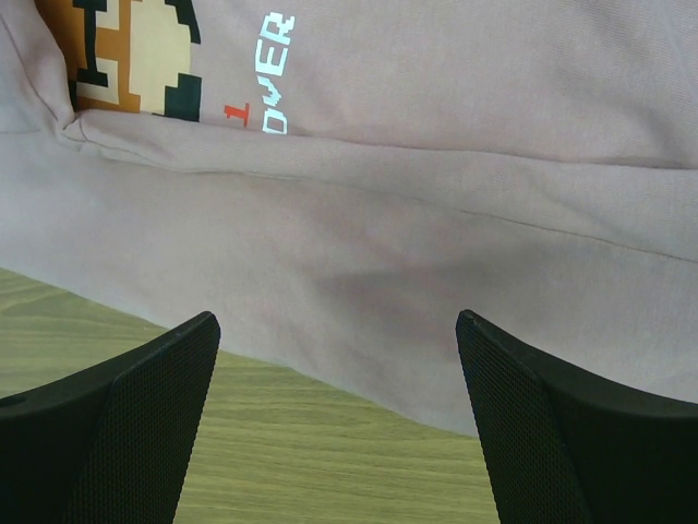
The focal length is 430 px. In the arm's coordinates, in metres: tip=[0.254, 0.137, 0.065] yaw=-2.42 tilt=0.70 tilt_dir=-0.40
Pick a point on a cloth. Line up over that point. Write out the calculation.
Cloth: pixel (485, 157)
Where the gripper would land: (377, 280)
Offset right in the image ~ 0.044 m
Offset up in the image ~ 0.055 m
Image right, in the arm's axes = (cos(yaw), sin(yaw)) = (cos(-2.42), sin(-2.42)) = (-0.751, -0.661)
Image up, in the arm's axes = (-sin(yaw), cos(yaw)) = (0.661, -0.751)
Move = offset right * image right + offset up * image up = 0.044 * (-0.751, -0.661) + 0.055 * (0.661, -0.751) = (0.003, -0.070) m
Target = tip + move = (0.254, 0.137) + (0.003, -0.070) = (0.257, 0.067) m
Distance to move = sqrt(0.003**2 + (-0.070)**2) = 0.070 m
Already lined up (within 0.02 m)? 0.070 >= 0.02, so no
